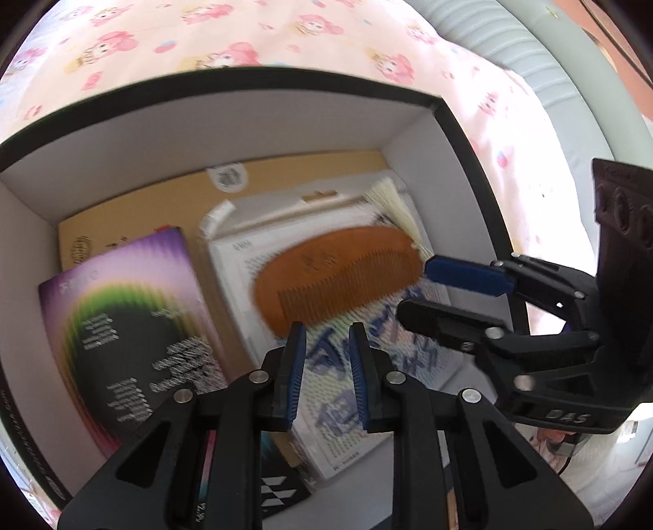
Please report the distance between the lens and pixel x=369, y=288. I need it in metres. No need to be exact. 0.19 metres
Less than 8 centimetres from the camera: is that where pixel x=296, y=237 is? nope
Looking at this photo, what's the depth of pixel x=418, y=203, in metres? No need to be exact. 0.26 metres
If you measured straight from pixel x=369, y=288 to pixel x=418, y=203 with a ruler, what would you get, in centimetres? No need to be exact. 13 centimetres
